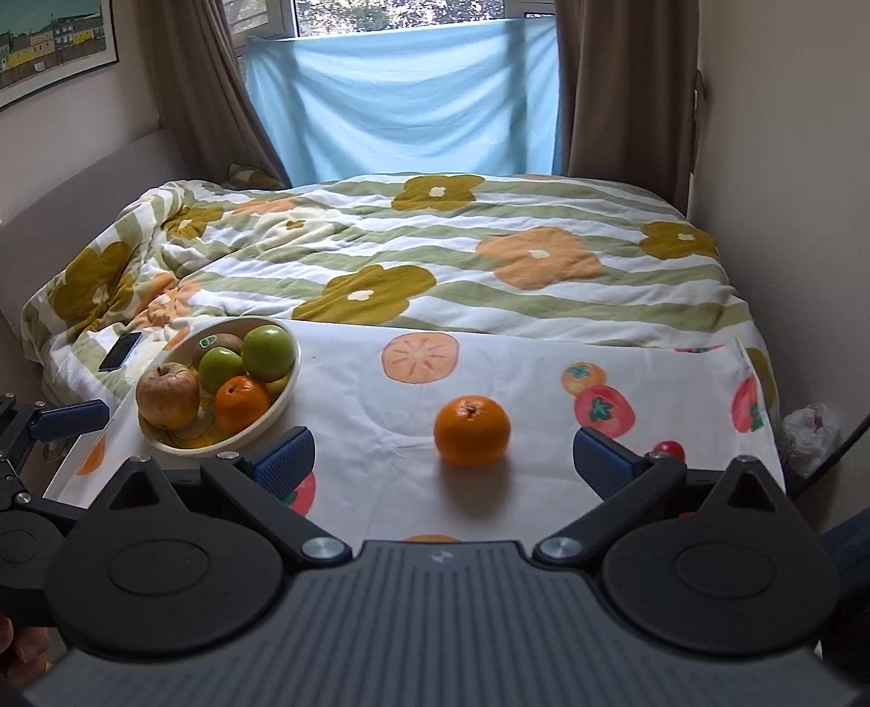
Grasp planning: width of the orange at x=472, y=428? 0.06 meters
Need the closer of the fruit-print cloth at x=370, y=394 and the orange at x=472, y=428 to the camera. The orange
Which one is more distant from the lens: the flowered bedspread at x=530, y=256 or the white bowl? The flowered bedspread
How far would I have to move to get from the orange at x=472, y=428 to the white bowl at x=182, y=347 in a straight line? 0.35 meters
